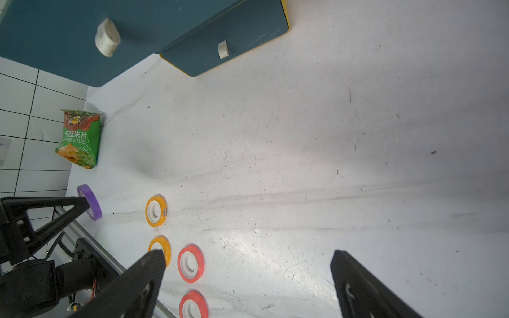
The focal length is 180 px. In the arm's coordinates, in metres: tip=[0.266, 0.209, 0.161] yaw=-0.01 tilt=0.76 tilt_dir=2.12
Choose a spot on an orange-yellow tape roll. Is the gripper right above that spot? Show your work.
Orange-yellow tape roll: at (154, 223)
Going straight down, the gripper lands at: (302, 220)
Offset right in the image ≈ -0.281 m
Offset up in the image ≈ -0.028 m
Image right, in the arm's axes = (cos(yaw), sin(yaw)) = (cos(-0.01), sin(-0.01)) = (1.000, -0.010)
Image up, in the arm's axes = (-sin(yaw), cos(yaw)) = (0.010, 1.000)
Move = offset right × image right + offset up × image up = -0.281 × (1.000, -0.010) + (-0.028) × (0.010, 1.000) = (-0.281, -0.025) m
Goal = tip + move = (0.266, 0.209) + (-0.281, -0.025) = (-0.015, 0.184) m
Distance to move = √((-0.281)² + (-0.025)²) = 0.282 m
Lined up (within 0.02 m)? 0.282 ≥ 0.02, so no
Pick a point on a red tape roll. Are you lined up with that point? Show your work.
Red tape roll: at (191, 248)
Going straight down, the gripper lands at: (302, 220)
Offset right in the image ≈ -0.184 m
Offset up in the image ≈ -0.059 m
Image right, in the arm's axes = (cos(yaw), sin(yaw)) = (cos(-0.01), sin(-0.01)) = (1.000, -0.010)
Image up, in the arm's axes = (-sin(yaw), cos(yaw)) = (0.010, 1.000)
Move = offset right × image right + offset up × image up = -0.184 × (1.000, -0.010) + (-0.059) × (0.010, 1.000) = (-0.185, -0.057) m
Goal = tip + move = (0.266, 0.209) + (-0.185, -0.057) = (0.081, 0.152) m
Distance to move = √((-0.185)² + (-0.057)²) = 0.194 m
Lined up (within 0.02 m)? 0.194 ≥ 0.02, so no
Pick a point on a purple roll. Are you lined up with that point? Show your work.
Purple roll: at (94, 212)
Going straight down, the gripper lands at: (302, 220)
Offset right in the image ≈ -0.247 m
Offset up in the image ≈ 0.005 m
Image right, in the arm's axes = (cos(yaw), sin(yaw)) = (cos(-0.01), sin(-0.01)) = (1.000, -0.010)
Image up, in the arm's axes = (-sin(yaw), cos(yaw)) = (0.010, 1.000)
Move = offset right × image right + offset up × image up = -0.247 × (1.000, -0.010) + 0.005 × (0.010, 1.000) = (-0.247, 0.007) m
Goal = tip + move = (0.266, 0.209) + (-0.247, 0.007) = (0.019, 0.216) m
Distance to move = √((-0.247)² + 0.007²) = 0.247 m
Lined up (within 0.02 m)? 0.247 ≥ 0.02, so no
